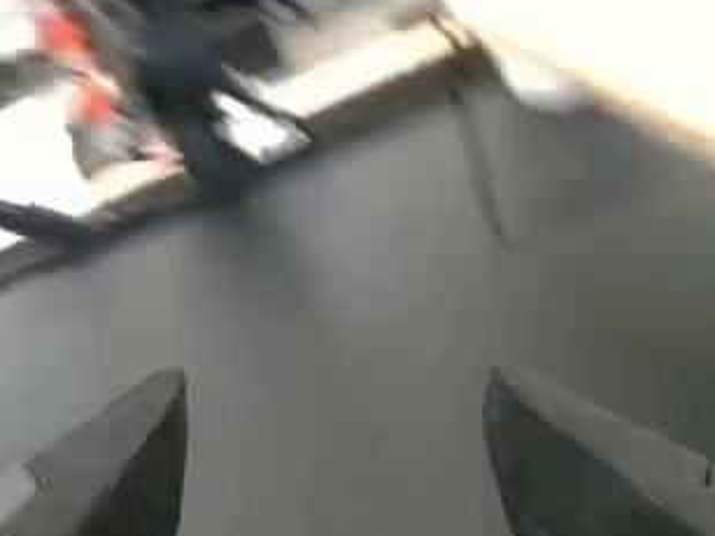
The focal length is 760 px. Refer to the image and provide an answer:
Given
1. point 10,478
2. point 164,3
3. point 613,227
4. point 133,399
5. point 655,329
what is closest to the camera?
point 10,478

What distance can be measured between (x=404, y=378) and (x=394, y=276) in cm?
9.6

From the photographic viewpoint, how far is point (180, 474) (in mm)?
97

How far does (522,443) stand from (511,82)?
0.56m

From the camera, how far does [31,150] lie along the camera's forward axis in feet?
7.35

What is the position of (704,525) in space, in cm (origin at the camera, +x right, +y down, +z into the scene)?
(2.8, 2.1, 6.5)

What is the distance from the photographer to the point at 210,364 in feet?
1.50

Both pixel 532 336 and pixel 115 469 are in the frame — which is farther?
pixel 532 336

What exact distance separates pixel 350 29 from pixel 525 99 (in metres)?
3.31

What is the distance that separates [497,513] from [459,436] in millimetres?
46

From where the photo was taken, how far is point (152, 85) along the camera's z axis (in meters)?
0.59

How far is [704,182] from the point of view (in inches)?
17.84

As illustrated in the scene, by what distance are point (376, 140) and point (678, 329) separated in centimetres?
34.4

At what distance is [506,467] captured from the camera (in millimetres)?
101

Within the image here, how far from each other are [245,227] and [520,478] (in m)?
0.52

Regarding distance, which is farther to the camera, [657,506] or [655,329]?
[655,329]

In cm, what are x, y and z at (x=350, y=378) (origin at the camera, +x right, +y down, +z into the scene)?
(-0.5, 5.9, 40.6)

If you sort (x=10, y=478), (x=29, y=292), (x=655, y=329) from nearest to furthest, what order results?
(x=10, y=478), (x=655, y=329), (x=29, y=292)

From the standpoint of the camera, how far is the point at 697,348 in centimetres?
35.4

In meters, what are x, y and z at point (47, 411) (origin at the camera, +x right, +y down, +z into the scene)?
(-0.202, 0.094, 0.470)

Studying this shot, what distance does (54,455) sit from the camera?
73 millimetres

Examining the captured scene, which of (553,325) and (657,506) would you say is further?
(553,325)

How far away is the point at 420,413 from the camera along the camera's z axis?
1.213 ft
